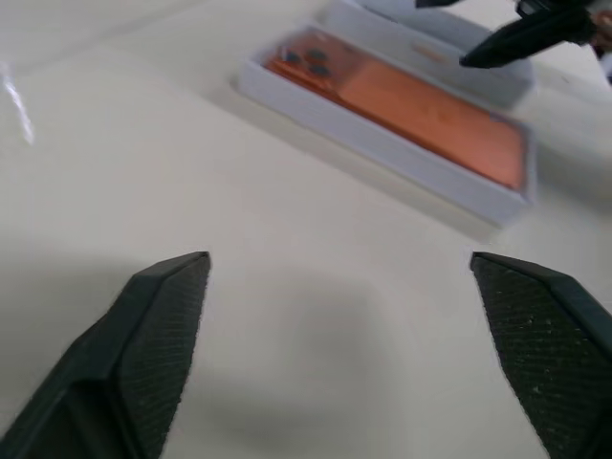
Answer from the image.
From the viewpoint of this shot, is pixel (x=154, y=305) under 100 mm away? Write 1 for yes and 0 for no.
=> 1
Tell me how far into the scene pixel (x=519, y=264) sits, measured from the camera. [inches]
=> Somewhere near 3.3 in.
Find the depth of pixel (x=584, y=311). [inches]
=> It's 2.6 in away.
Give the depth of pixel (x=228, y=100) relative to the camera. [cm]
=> I'd estimate 23.1 cm.
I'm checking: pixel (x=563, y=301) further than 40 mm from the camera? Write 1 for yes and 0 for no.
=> 1
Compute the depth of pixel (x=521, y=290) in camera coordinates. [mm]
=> 79 mm, roughly.
